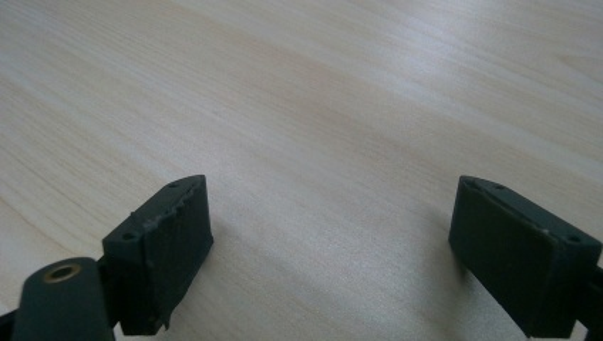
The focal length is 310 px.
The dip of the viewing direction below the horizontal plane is 63°.
